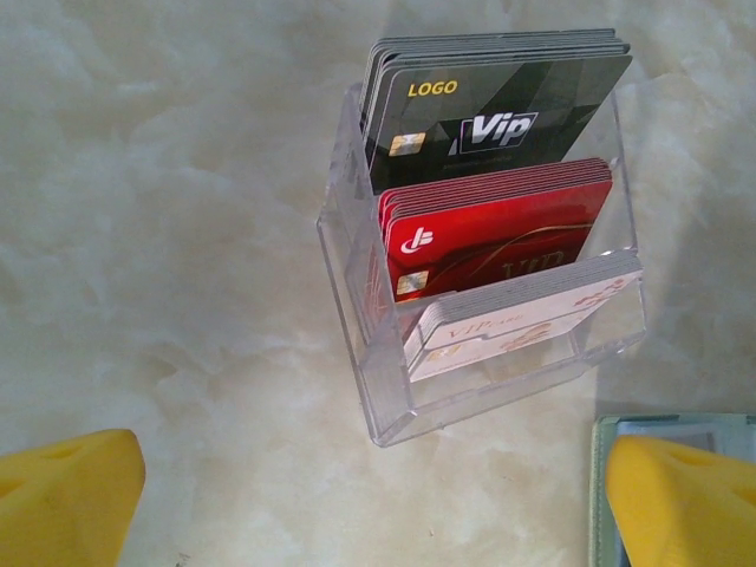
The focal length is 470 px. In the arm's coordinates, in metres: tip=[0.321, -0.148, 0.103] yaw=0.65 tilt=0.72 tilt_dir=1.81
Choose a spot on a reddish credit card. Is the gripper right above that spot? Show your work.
Reddish credit card: pixel (457, 248)
Spot straight below the gripper: (294, 420)
Error right in the picture ≈ 0.041 m
Error up in the picture ≈ 0.057 m
Picture right, in the arm's axes = (cos(yaw), sin(yaw)) = (cos(0.65), sin(0.65)) = (0.796, 0.605)
Picture up, in the arm's axes = (-sin(yaw), cos(yaw)) = (-0.605, 0.796)
Move = error right × picture right + error up × picture up = 0.041 × (0.796, 0.605) + 0.057 × (-0.605, 0.796) = (-0.002, 0.070) m
Goal = tip + move = (0.321, -0.148) + (-0.002, 0.070) = (0.319, -0.078) m
Distance to move = √((-0.002)² + 0.070²) = 0.070 m
Lined up (within 0.02 m)? 0.070 ≥ 0.02, so no
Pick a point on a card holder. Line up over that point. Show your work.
Card holder: pixel (478, 389)
Spot straight below the gripper: (294, 420)
Error right in the picture ≈ 0.074 m
Error up in the picture ≈ 0.012 m
Picture right, in the arm's axes = (cos(yaw), sin(yaw)) = (cos(0.65), sin(0.65)) = (0.796, 0.605)
Picture up, in the arm's axes = (-sin(yaw), cos(yaw)) = (-0.605, 0.796)
Move = error right × picture right + error up × picture up = 0.074 × (0.796, 0.605) + 0.012 × (-0.605, 0.796) = (0.052, 0.054) m
Goal = tip + move = (0.321, -0.148) + (0.052, 0.054) = (0.373, -0.094) m
Distance to move = √(0.052² + 0.054²) = 0.075 m
Lined up to begin with (within 0.02 m)? 0.075 ≥ 0.02, so no
